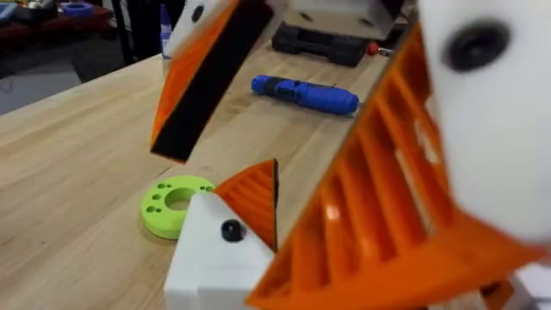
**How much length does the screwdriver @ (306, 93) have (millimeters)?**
Probably 205 mm.

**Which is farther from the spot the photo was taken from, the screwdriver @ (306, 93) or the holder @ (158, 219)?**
The screwdriver, I'd say.

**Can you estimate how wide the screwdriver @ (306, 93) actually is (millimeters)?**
I'd say 47 mm.

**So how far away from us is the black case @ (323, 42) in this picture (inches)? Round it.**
Depth: 31 in.

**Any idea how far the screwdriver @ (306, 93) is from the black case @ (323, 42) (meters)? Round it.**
About 0.28 m.

